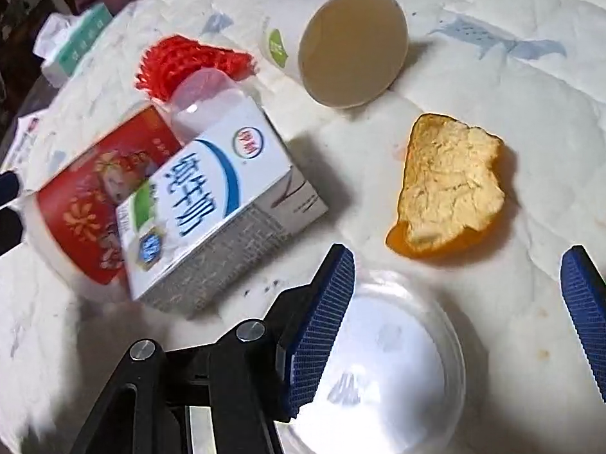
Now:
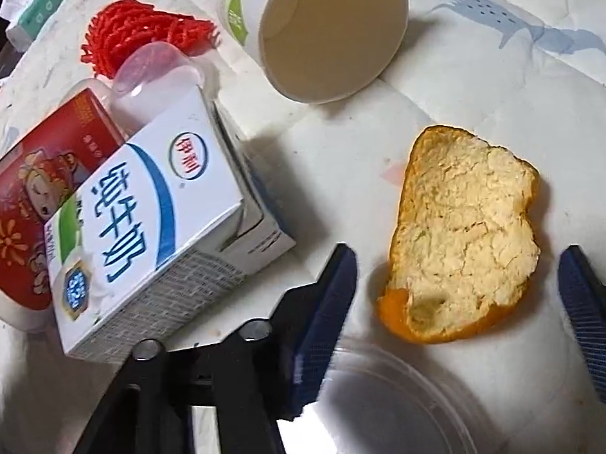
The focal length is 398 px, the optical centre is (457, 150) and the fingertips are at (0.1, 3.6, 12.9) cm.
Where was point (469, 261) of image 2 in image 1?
[456, 210]
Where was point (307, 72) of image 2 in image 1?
[333, 86]
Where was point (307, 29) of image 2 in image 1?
[332, 52]
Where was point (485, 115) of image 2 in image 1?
[468, 108]
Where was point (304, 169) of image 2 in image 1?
[333, 156]
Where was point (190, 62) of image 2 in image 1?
[236, 85]
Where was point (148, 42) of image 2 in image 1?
[199, 69]
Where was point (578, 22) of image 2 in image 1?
[543, 33]
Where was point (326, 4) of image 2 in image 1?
[345, 34]
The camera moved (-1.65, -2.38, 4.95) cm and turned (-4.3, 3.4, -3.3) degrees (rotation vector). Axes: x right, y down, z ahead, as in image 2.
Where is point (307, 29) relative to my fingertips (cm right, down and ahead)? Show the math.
Match in image 1: (332, 52)
Lens distortion: too large to triangulate
Estimated depth: about 13.7 cm
Right of the camera: about -5.6 cm
Down from the camera: about -4.6 cm
From the fingertips = (right, down, depth) - fingertips = (-5.6, -4.6, 13.7) - (0.1, 3.6, 12.9) = (-5.7, -8.2, 0.8) cm
Between the fingers? no
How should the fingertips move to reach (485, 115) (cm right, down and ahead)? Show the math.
Match in image 1: (468, 108)
Lens distortion: small
Without the rotation = (468, 108) rotated by (4.3, -3.4, 3.3) degrees = (448, 78)
Disparity in x = 448 - 485 = -37 px
Pixels from centre = 448 - 457 = -9 px
Depth = (focal length * move right - pixels from centre * move ahead) / disparity = (398 * (-1.65) - (-9) * 4.95) / (-37) = (-656.7 - (-44.55)) / (-37) = -612.15 / (-37) = 16.5 cm
Right of the camera = (x - centre x) * depth / focal length = (485 - 457) * 16.5 / 398 = 1.2 cm
Down from the camera = (y - centre y) * depth / focal length = (115 - 150) * 16.5 / 398 = -1.5 cm
From the fingertips = (right, down, depth) - fingertips = (1.2, -1.5, 16.5) - (0.1, 3.6, 12.9) = (1.1, -5.1, 3.6) cm
Between the fingers? no
